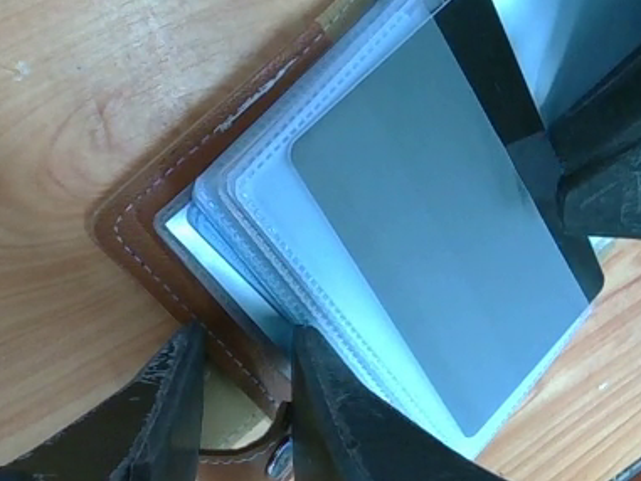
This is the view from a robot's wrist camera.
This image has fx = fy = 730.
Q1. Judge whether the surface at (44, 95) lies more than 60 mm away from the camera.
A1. yes

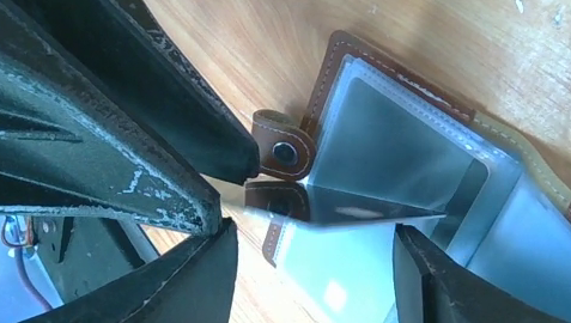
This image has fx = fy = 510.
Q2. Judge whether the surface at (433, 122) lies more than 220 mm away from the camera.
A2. no

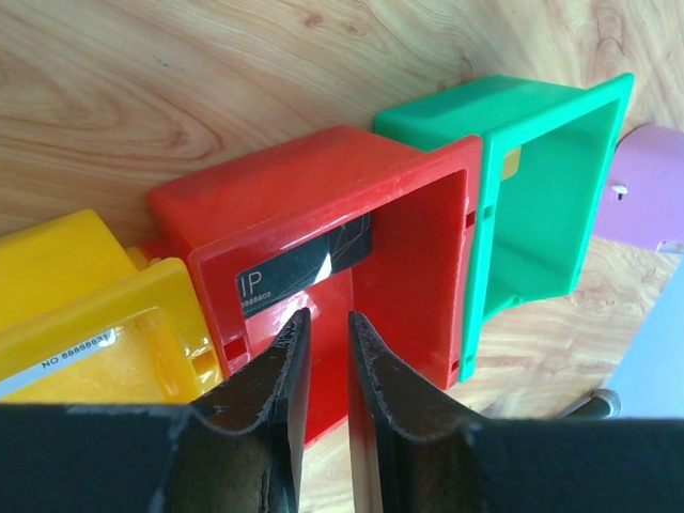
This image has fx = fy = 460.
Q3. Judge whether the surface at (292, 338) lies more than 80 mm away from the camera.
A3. yes

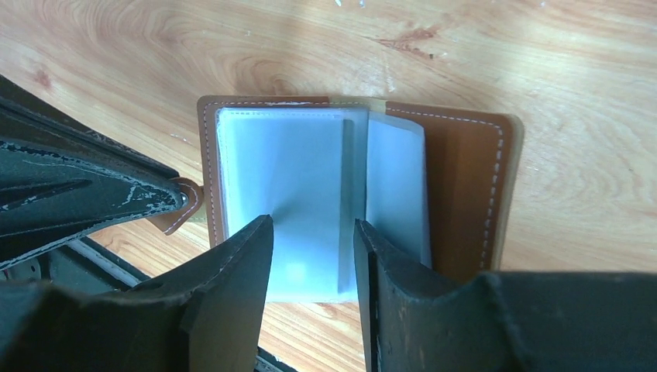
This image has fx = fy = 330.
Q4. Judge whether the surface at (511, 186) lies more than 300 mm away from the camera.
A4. no

